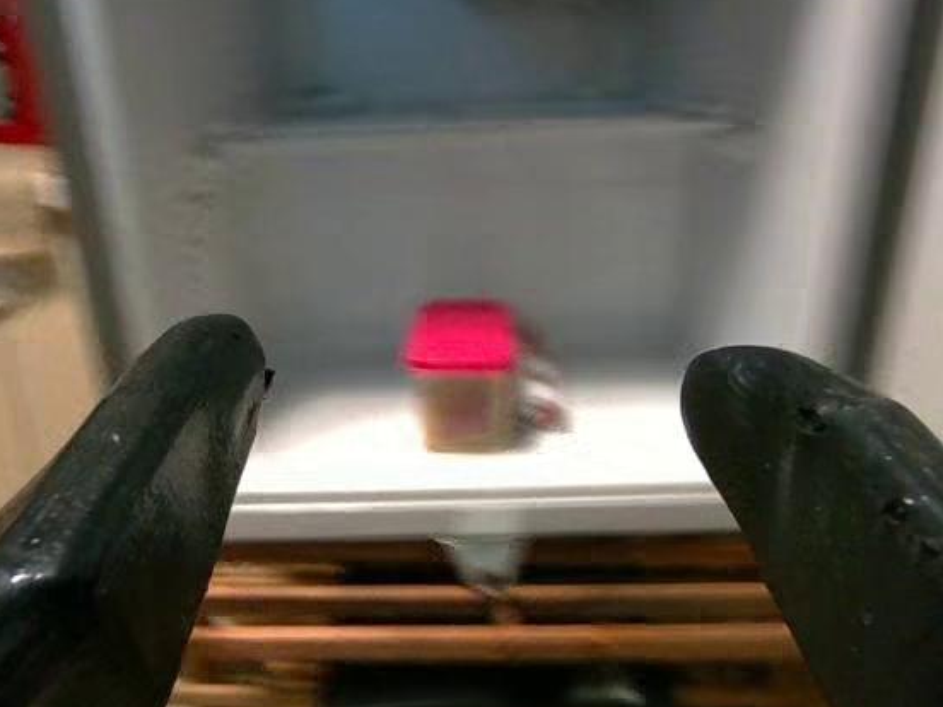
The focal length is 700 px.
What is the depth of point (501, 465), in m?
0.415
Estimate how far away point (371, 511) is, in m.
0.398
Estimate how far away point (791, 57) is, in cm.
36.7
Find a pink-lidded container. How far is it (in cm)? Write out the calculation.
Location: (463, 340)
Endpoints: (414, 375), (515, 375)
Size in the image = 515 - 414 = 101 px
True size ≈ 6.0 cm
Distance from the camera = focal length × true size / size in the image = 700 × 6.0 / 101 = 41.6 cm
